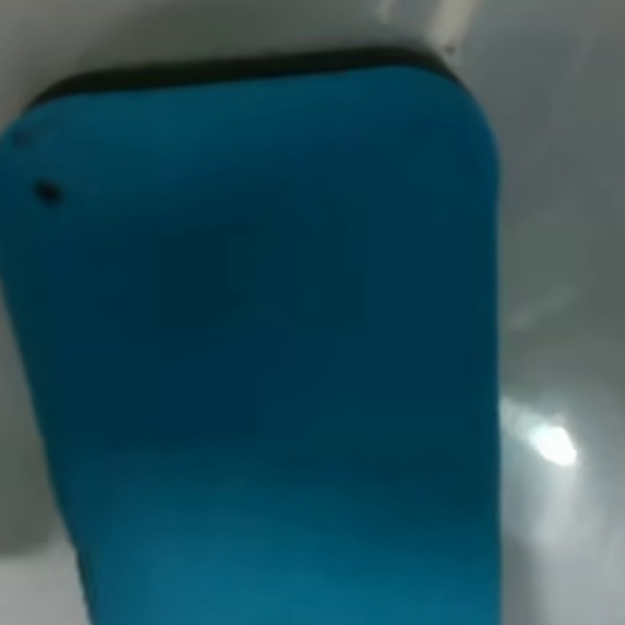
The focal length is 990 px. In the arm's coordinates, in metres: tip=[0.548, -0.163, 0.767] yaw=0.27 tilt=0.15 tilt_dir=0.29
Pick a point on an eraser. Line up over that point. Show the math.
Eraser: at (250, 387)
Going straight down, the gripper lands at: (400, 564)
Gap right in the picture ≈ -0.016 m
Gap up in the picture ≈ 0.024 m
Picture right, in the arm's axes = (cos(yaw), sin(yaw)) = (cos(0.27), sin(0.27)) = (0.964, 0.267)
Picture up, in the arm's axes = (-sin(yaw), cos(yaw)) = (-0.267, 0.964)
Move = gap right * picture right + gap up * picture up = -0.016 * (0.964, 0.267) + 0.024 * (-0.267, 0.964) = (-0.022, 0.019) m
New position = tip + move = (0.548, -0.163) + (-0.022, 0.019) = (0.526, -0.144) m
Distance to move = sqrt((-0.022)^2 + 0.019^2) = 0.029 m
Already lined up (within 0.02 m)? 0.029 >= 0.02, so no
